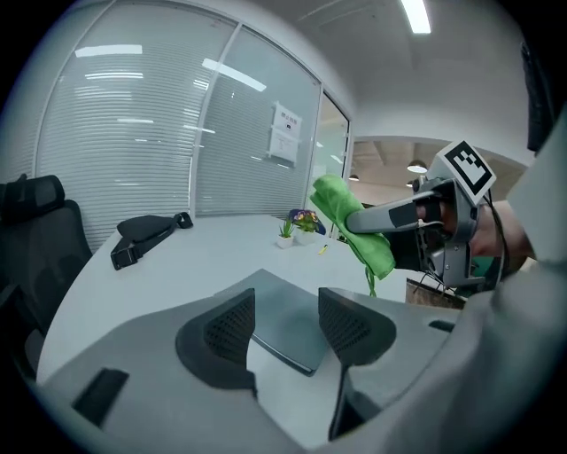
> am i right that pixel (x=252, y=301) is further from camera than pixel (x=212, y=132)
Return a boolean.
False
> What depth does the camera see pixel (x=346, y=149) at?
74.6 in
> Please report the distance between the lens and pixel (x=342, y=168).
77.9 in
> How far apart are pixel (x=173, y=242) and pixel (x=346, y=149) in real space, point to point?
95.8 in
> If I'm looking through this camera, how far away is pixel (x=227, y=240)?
19.9 in
